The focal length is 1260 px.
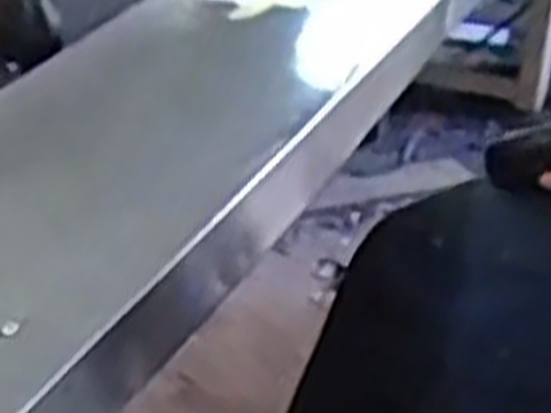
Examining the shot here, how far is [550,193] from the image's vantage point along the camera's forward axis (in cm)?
105.0

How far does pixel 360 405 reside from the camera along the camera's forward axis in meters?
0.971

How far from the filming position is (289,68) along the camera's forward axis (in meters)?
1.089

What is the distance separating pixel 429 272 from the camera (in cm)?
104.0

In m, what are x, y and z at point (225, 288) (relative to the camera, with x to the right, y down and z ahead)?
(-0.030, 0.050, 0.768)

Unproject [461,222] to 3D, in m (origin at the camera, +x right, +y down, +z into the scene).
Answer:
(0.156, 0.014, 1.081)

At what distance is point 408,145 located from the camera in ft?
9.578

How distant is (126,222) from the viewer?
0.794m

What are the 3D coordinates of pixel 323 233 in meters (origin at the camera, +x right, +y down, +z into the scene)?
(0.079, 0.046, 2.119)

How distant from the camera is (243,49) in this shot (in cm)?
110.1

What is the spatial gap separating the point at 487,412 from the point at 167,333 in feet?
1.002

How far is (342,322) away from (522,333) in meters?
0.136

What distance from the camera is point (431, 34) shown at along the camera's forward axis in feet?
4.159

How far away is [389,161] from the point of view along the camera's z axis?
115.68 inches

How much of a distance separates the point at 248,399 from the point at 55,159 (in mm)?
855
